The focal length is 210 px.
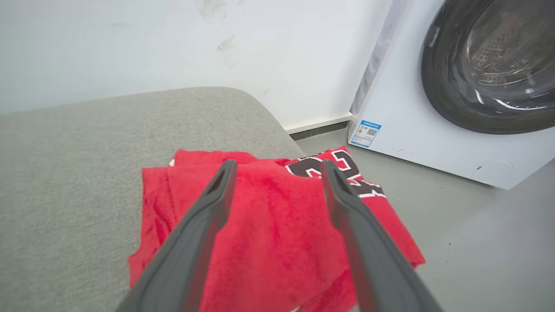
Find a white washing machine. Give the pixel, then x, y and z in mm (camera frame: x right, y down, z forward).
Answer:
(412, 130), at (426, -70, 657)

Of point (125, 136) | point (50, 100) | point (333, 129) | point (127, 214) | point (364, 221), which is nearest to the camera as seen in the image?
point (364, 221)

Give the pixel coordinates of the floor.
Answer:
[476, 242]

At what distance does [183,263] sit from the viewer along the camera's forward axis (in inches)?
2.37

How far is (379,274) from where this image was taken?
0.189ft

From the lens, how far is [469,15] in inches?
17.30

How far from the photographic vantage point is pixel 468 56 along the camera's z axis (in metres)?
0.498

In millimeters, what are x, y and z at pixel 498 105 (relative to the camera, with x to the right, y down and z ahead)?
(576, -121, 520)

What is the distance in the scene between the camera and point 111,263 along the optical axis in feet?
0.487

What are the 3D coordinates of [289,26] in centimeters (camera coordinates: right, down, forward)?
(3.3, -31.0, 51.7)

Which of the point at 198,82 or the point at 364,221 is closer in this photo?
the point at 364,221

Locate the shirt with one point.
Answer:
(278,260)

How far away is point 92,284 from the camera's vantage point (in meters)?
0.137

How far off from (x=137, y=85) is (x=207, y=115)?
0.275 m

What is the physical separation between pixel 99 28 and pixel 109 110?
213 mm

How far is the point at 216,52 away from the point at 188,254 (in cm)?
50.8

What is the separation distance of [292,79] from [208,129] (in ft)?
1.349

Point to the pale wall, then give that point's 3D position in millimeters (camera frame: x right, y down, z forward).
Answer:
(173, 43), at (-216, -228, 438)

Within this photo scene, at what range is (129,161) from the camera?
21.7cm

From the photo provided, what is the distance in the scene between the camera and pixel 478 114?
54.2 centimetres

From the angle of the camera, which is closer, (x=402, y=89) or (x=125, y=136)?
(x=125, y=136)
